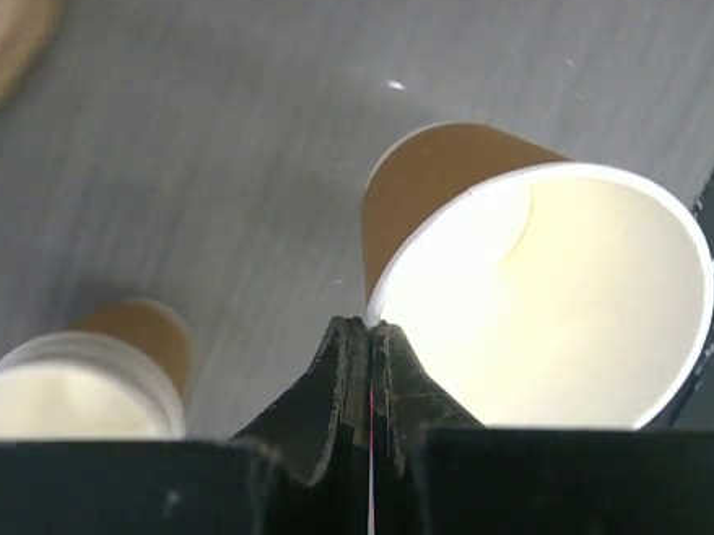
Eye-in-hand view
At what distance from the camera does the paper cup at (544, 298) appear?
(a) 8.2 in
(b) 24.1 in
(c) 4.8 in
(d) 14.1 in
(a)

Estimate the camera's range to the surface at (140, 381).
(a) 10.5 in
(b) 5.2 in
(a)

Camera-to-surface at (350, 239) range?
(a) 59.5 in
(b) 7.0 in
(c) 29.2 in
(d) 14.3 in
(d)

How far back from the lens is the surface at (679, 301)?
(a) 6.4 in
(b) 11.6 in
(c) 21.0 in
(a)

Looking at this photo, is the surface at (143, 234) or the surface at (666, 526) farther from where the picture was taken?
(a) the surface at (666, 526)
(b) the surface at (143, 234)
(b)

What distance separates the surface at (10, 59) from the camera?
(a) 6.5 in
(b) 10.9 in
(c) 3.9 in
(b)

